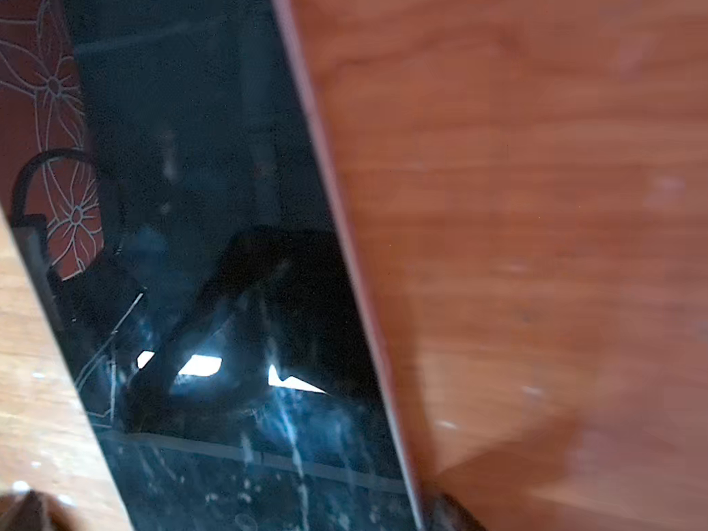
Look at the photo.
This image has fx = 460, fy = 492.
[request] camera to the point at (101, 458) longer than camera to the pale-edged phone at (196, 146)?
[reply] yes
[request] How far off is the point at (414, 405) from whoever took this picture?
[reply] Maybe 9.7 cm.
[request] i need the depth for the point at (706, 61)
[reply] About 7.7 cm.
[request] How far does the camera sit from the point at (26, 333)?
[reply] I'd say 10.2 cm.
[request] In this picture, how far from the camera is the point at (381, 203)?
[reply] Looks like 8.6 cm.
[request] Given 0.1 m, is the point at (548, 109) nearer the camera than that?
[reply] yes
